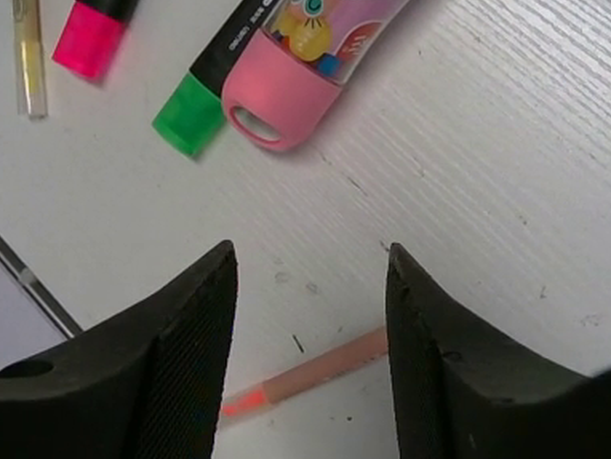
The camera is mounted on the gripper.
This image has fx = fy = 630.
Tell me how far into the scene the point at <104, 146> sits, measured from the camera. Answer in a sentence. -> It's 0.323 m away.
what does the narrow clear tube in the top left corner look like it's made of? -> it looks like it's made of see-through plastic.
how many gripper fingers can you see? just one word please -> two
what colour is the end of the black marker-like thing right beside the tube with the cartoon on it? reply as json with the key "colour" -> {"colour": "green"}
